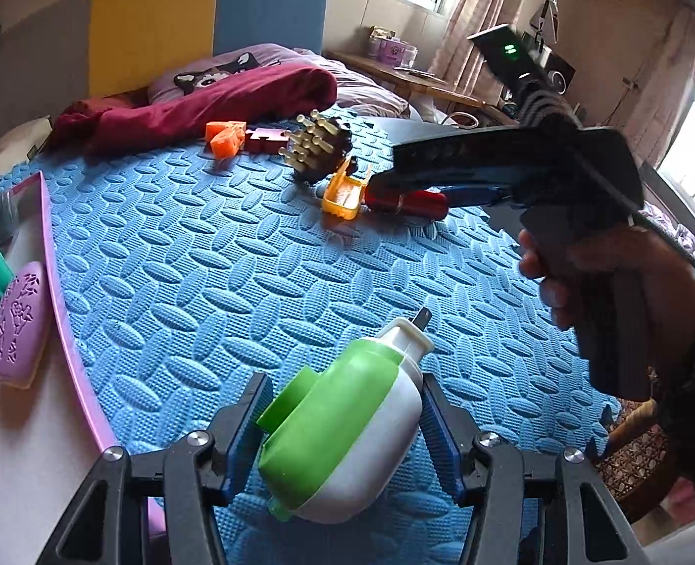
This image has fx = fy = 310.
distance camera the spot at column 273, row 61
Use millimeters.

It's about 554 mm away.

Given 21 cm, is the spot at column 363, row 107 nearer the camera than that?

No

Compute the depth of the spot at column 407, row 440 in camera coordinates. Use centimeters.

It's roughly 8.6 cm from the lens.

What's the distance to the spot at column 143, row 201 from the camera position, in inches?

Maybe 7.7 in.

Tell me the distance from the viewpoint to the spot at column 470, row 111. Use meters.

It's roughly 1.163 m from the lens.

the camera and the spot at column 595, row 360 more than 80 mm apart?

Yes

